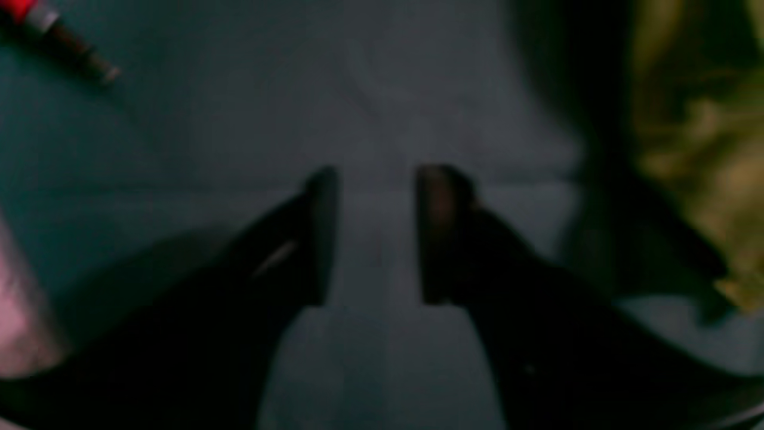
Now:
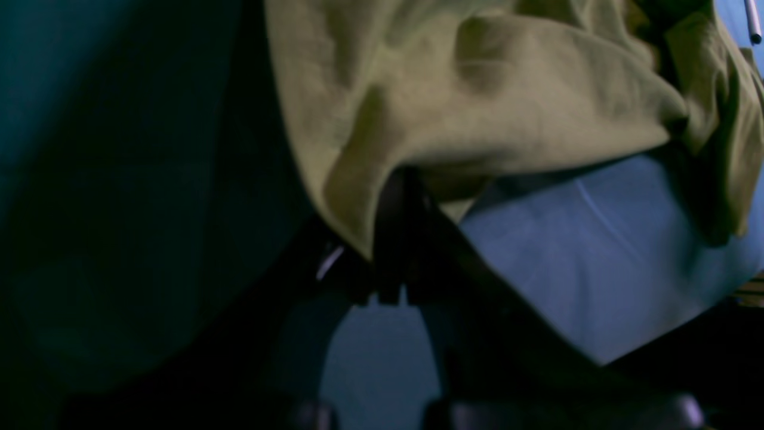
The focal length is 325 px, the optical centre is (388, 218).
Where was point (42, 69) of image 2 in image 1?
[233, 106]
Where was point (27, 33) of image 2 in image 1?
[224, 75]
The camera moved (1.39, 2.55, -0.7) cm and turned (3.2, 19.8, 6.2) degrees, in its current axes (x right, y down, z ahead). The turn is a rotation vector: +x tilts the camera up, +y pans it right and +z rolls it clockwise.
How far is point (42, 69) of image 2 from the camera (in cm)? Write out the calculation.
In image 1: (233, 106)
Lens distortion: too large to triangulate
Estimated depth ≈ 12.7 cm
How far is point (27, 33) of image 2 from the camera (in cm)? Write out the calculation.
In image 1: (224, 75)
Lens distortion: too large to triangulate
Estimated depth ≈ 12.6 cm
